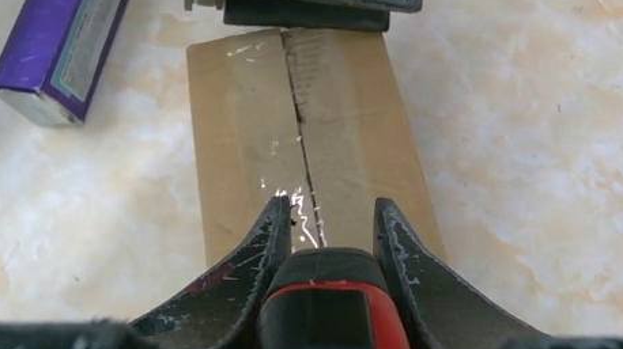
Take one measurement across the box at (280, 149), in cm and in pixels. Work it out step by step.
Real span ≈ 9.4 cm
Edges: (196, 157), (412, 139)
Span in the image = sqrt((412 - 196)^2 + (157 - 139)^2) = 217 px
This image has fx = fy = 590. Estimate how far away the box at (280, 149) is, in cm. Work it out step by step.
Distance = focal length * real span / span in the image = 590 * 9.4 / 217 = 25.6 cm
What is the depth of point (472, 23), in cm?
42.5
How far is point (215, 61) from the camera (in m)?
0.276
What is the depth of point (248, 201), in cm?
24.7
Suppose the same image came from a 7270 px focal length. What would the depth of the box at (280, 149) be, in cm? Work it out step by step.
Distance = focal length * real span / span in the image = 7270 * 9.4 / 217 = 314.9 cm
